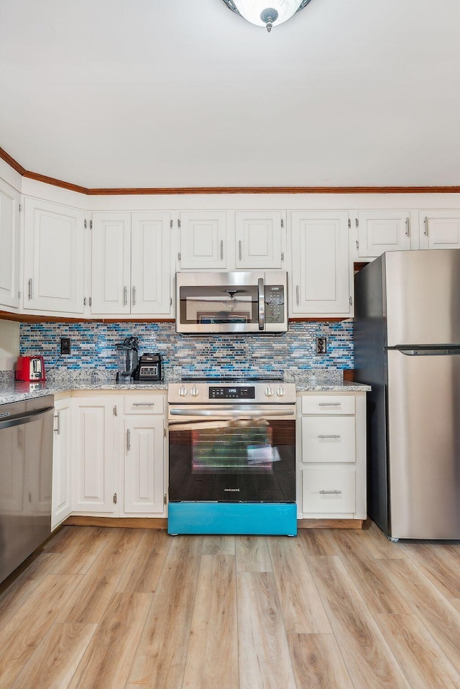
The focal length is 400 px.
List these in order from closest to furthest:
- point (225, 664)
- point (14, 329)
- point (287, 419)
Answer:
point (225, 664), point (287, 419), point (14, 329)

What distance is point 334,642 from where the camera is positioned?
5.24 ft

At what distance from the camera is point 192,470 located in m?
2.57

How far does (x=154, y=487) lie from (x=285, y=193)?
2.27 meters

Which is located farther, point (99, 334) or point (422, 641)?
point (99, 334)

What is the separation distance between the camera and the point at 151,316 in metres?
2.99

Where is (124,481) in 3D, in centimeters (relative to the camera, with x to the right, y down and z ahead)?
(-69, 90, 264)

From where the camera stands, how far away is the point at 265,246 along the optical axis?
2986mm

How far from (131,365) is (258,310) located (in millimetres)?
1055

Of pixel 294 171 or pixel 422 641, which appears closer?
pixel 422 641

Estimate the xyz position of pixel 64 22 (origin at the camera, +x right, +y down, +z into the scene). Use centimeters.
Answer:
(-61, -118, 148)

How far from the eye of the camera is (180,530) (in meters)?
2.54

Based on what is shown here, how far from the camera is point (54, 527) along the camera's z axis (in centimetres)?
242

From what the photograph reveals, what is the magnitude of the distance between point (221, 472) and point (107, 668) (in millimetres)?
1218

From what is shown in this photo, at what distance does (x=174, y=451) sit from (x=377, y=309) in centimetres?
159

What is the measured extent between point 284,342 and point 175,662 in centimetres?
220

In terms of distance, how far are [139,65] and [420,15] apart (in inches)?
43.5

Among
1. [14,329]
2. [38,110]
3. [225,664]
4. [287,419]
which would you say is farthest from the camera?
[14,329]

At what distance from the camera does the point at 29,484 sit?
2.11 metres

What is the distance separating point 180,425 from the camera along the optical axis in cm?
256

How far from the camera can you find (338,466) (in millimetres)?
2637

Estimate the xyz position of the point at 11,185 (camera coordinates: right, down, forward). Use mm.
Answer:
(-1399, -1021, 2582)

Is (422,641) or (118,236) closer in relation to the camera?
(422,641)
